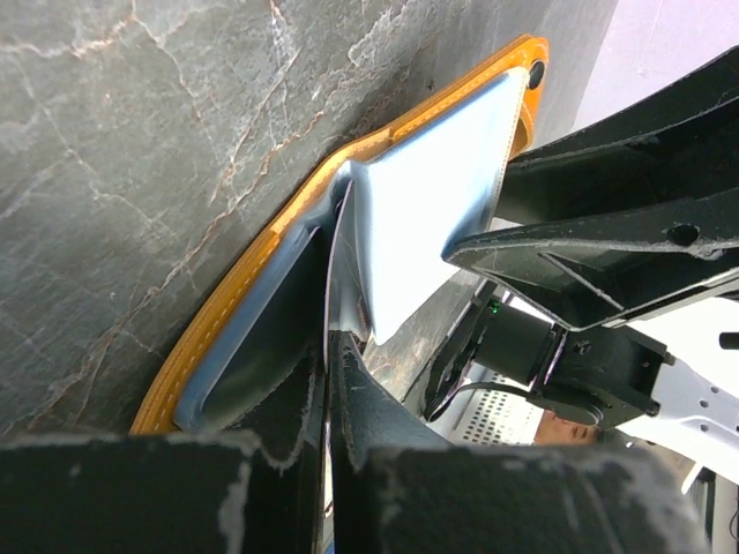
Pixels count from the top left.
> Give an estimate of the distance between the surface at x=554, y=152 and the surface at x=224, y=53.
15.7 centimetres.
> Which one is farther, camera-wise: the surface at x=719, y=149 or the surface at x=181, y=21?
The surface at x=719, y=149.
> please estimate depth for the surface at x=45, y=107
6.0 centimetres.
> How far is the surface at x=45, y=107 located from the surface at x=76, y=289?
2.8 centimetres.
